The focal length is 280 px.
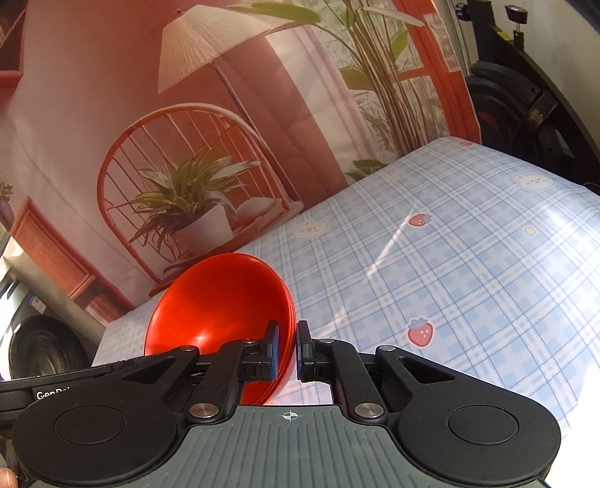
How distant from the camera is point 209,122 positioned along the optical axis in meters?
0.483

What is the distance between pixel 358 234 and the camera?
37.8 centimetres

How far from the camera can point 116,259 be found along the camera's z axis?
631 millimetres

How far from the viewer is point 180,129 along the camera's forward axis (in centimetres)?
48.1

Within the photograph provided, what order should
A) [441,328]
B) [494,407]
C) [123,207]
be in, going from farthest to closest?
[123,207] → [441,328] → [494,407]

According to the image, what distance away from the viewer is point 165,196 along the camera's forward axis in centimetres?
55.9

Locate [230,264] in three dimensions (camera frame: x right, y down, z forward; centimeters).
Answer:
(-3.7, 0.1, 18.1)

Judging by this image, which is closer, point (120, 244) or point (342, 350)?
point (342, 350)

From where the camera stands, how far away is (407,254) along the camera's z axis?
30.6 cm

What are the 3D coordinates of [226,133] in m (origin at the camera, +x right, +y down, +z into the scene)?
(-0.122, -0.253, 0.505)

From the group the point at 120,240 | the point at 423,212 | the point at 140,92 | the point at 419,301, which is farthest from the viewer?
the point at 120,240

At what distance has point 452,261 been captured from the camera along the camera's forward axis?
264 millimetres

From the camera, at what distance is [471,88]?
1.783 feet

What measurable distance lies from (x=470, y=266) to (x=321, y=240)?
22.1 centimetres

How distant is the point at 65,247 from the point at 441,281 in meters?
0.821

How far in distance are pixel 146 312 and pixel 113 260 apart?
0.638 ft

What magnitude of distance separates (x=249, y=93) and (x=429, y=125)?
39.8 cm

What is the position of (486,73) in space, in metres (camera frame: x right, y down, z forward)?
(0.500, -0.473, 0.447)

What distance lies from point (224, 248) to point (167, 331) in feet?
1.574

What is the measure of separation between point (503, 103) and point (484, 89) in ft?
0.225

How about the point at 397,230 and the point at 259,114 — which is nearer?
the point at 397,230

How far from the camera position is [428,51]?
1.383 ft

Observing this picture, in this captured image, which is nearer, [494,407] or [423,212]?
[494,407]
